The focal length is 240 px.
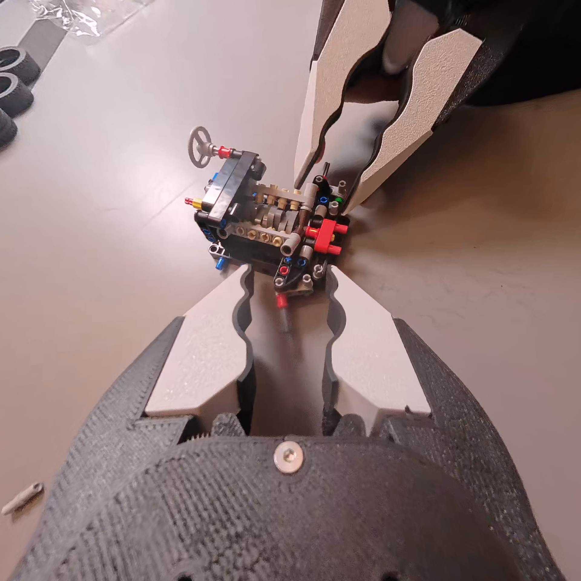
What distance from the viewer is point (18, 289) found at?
0.555 feet

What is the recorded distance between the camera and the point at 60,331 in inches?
6.24

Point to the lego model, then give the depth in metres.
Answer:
(270, 220), 0.146 metres

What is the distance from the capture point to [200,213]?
0.435ft

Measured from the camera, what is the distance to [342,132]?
219 mm

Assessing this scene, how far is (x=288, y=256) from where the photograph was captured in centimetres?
14.5

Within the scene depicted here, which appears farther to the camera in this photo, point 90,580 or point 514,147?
point 514,147

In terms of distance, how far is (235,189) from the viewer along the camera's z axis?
13.5cm

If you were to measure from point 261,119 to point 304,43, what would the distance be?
127mm

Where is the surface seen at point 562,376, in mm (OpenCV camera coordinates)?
(161, 51, 145)

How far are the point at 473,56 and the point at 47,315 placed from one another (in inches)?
11.45

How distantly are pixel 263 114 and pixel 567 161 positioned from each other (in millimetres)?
263

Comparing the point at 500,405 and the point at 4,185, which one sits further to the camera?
the point at 4,185

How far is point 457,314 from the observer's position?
15.9cm

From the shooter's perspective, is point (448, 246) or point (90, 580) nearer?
point (90, 580)

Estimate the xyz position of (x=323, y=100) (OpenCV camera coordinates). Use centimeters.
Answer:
(1.9, -10.6, 13.6)

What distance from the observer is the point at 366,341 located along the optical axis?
0.273 feet

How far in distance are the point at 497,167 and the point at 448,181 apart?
4.5 cm
